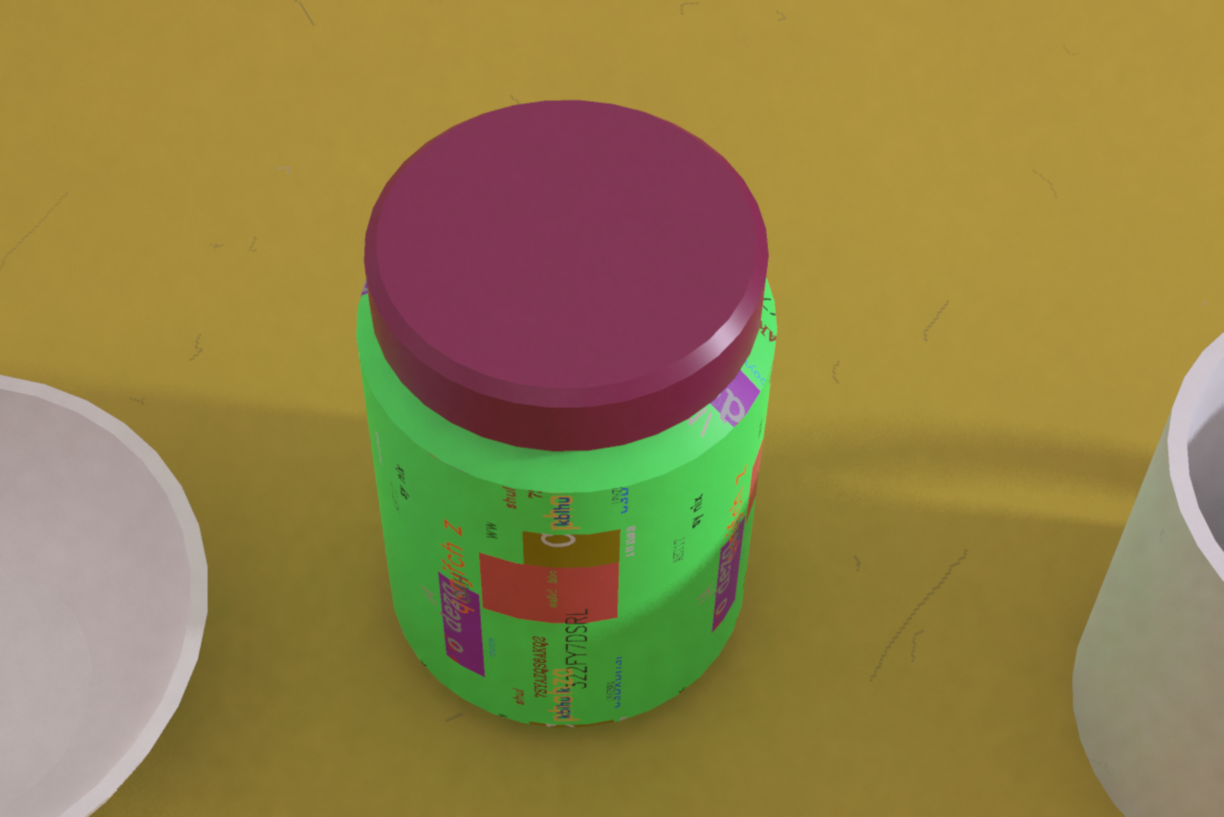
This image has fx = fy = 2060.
So how far away from us is the spot at (855, 561) in this picture? I need it in inches. Answer: 15.8
ok so the spot at (467, 602) and the jar seen at (566, 405), which one is further away from the camera in this shot Answer: spot at (467, 602)
How far does the camera sit from the spot at (1204, 361)? I need it in inches. Answer: 13.1
So is the spot at (1138, 415) further from the camera than 8 in, would you say? Answer: yes
Any idea how far the spot at (1138, 415) is from the jar seen at (566, 405)? I need it in inches. Answer: 6.7
Which lies at a shorter distance from the camera: the spot at (170, 343) or the spot at (540, 517)? Answer: spot at (540, 517)
What's the distance from my viewpoint to the spot at (415, 139)? I need it in inches. Answer: 18.3
